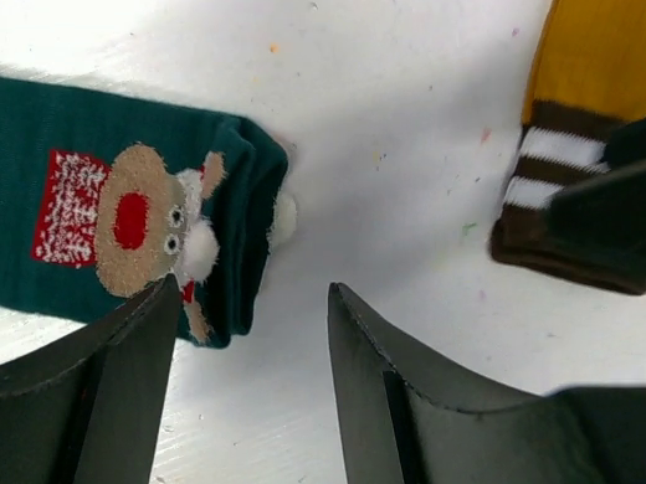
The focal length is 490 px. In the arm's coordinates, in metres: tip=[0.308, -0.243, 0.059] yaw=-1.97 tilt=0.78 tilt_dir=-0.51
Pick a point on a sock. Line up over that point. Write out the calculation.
Sock: pixel (40, 199)
Spot straight below the gripper: (247, 274)
Gap right in the image ~ -0.075 m
Gap up in the image ~ 0.026 m
Image right, in the arm's axes = (cos(yaw), sin(yaw)) = (cos(-1.97), sin(-1.97)) = (-0.389, -0.921)
Image up, in the arm's axes = (-sin(yaw), cos(yaw)) = (0.921, -0.389)
Move = gap right * image right + gap up * image up = -0.075 * (-0.389, -0.921) + 0.026 * (0.921, -0.389) = (0.053, 0.059) m
New position = tip + move = (0.308, -0.243) + (0.053, 0.059) = (0.361, -0.184) m
Distance to move = sqrt(0.053**2 + 0.059**2) = 0.079 m
Lined up before the move (within 0.02 m)? 0.079 >= 0.02, so no
